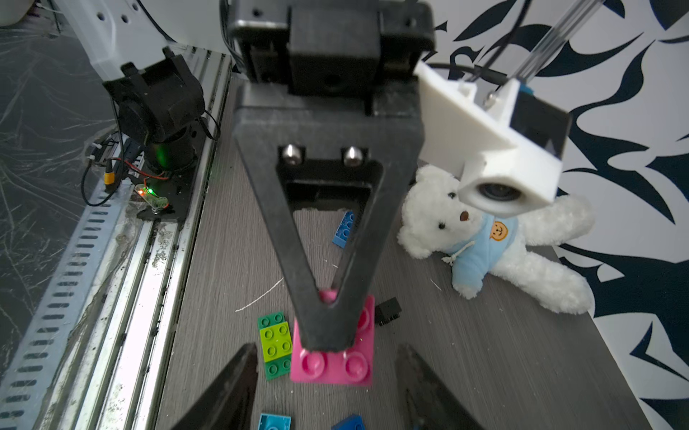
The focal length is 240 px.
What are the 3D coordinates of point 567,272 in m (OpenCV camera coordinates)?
(0.370, 0.082, 0.378)

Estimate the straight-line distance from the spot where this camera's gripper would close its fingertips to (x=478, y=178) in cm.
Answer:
9.5

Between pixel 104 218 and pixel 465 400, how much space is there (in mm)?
533

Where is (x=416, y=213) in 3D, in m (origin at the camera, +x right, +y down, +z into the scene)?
(0.138, -0.005, 0.397)

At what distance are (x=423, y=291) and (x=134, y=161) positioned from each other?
0.48 m

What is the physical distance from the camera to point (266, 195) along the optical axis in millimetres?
84

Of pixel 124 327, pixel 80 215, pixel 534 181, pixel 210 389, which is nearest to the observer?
pixel 210 389

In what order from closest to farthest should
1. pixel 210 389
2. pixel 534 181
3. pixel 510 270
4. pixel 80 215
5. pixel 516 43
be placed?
pixel 210 389
pixel 534 181
pixel 80 215
pixel 510 270
pixel 516 43

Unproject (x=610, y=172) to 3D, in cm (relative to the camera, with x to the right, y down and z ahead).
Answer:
(55.4, -8.3, 47.8)

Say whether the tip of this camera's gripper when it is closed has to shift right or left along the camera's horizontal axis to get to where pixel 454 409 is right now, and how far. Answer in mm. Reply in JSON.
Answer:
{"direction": "right", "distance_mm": 31}

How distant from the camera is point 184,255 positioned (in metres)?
0.33

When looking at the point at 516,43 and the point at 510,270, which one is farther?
the point at 516,43

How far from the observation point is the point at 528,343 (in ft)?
1.27

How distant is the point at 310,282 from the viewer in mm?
88

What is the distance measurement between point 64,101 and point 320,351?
57.2 centimetres

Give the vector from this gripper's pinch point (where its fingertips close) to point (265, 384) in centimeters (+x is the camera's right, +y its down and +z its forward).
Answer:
(-7.6, 12.8, 18.1)

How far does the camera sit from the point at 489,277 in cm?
43.2

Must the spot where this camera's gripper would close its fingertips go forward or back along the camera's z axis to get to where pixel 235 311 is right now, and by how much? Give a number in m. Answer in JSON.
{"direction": "forward", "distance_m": 0.211}

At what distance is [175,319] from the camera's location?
11.42 inches

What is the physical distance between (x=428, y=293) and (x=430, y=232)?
0.301ft

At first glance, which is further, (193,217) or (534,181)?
(193,217)

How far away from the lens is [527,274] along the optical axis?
386 millimetres

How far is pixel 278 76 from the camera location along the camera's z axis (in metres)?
0.08

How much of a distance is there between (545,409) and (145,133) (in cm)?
63.0

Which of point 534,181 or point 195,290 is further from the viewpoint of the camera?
point 195,290

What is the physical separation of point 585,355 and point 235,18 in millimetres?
627

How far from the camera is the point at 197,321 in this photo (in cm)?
29.1
